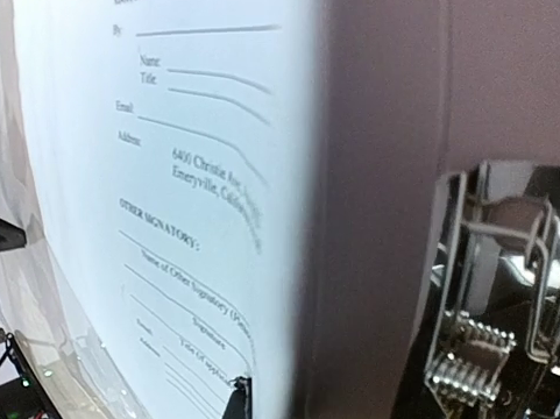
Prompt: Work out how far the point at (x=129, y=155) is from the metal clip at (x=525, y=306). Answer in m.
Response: Roughly 0.107m.

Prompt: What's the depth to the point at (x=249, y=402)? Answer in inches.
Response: Roughly 3.5in.

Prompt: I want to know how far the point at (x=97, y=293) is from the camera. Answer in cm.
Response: Roughly 16.4cm.

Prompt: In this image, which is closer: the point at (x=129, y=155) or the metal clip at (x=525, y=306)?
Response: The metal clip at (x=525, y=306).

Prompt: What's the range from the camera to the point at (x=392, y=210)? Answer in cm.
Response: Roughly 6.5cm.

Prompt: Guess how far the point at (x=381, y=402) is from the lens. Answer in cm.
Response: Roughly 7.4cm.

